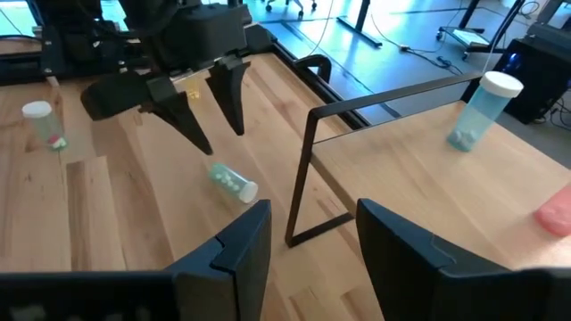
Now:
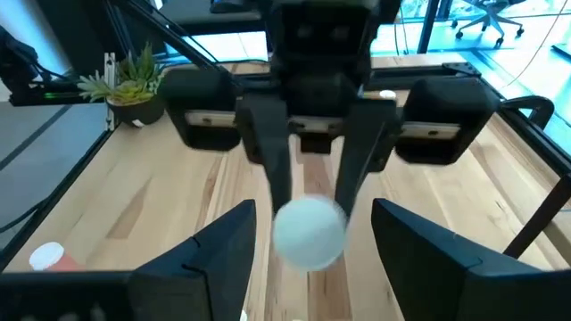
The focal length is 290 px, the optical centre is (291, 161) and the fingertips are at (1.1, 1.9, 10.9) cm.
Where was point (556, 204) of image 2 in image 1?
[310, 135]
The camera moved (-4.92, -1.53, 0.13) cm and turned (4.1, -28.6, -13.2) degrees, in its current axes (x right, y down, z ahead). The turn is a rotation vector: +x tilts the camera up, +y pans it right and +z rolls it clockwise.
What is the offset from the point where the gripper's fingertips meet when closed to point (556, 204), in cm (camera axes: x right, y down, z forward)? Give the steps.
In image 1: (310, 135)
Lens distortion: small
Corrected for the turn = (310, 135) rotated by (-4.1, 28.6, 13.2) degrees = (477, 178)
Shift in x = 477 − 556 = -79 px
Pixels from centre = 477 − 291 = 186 px
Depth = (focal length × move right − pixels from centre × move ahead) / shift = (290 × (-4.92) − 186 × 0.13) / (-79) = (-1426.8 − 24.18) / (-79) = -1450.98 / (-79) = 18.4 cm
Right of the camera ≈ 17.1 cm
Down from the camera ≈ 2.8 cm
From the fingertips = (right, down, depth) − fingertips = (17.1, 2.8, 18.4) − (1.1, 1.9, 10.9) = (16.0, 0.9, 7.5) cm
If I closed now, would that point be between the fingertips? no
